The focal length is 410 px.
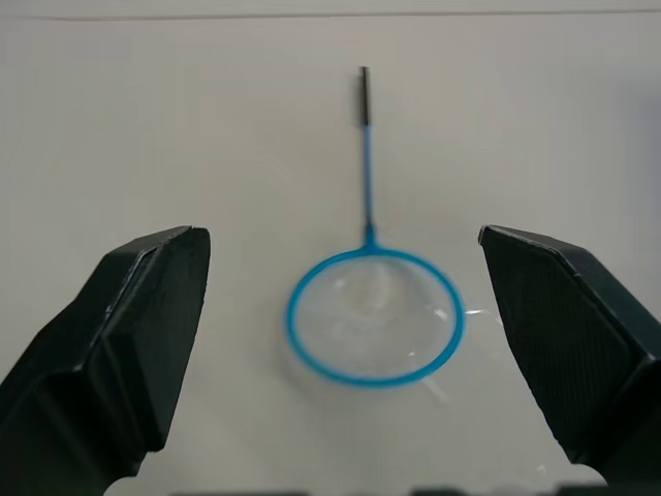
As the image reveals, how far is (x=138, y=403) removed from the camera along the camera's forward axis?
6.4 centimetres

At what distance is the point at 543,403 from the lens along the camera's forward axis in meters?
0.074

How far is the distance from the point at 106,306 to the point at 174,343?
1.7 centimetres

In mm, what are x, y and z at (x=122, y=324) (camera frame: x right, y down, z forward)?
(-30, 11, 59)

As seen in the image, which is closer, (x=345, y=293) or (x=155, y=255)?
(x=155, y=255)

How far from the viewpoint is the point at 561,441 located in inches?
2.72

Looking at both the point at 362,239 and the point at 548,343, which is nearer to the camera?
the point at 548,343

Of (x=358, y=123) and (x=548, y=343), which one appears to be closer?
(x=548, y=343)

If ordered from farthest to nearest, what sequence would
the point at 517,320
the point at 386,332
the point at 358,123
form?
the point at 358,123, the point at 386,332, the point at 517,320

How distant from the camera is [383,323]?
0.168 m

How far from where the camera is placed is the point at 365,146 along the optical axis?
21.0 cm

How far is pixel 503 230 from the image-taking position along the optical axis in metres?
0.091

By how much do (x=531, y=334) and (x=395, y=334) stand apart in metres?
0.090

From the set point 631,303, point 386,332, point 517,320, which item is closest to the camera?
point 631,303

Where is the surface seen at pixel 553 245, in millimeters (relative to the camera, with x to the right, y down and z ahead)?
(42, -1, 75)

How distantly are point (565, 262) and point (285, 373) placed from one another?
10.9 centimetres

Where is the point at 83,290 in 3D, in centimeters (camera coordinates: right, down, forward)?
(-3.8, 0.7, 6.3)

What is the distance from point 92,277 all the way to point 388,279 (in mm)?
129

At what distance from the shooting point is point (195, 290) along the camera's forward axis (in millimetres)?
88

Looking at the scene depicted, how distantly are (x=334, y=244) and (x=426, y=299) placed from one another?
1.86 inches

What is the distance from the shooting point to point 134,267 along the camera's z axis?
68 millimetres

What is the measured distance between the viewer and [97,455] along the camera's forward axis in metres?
0.061
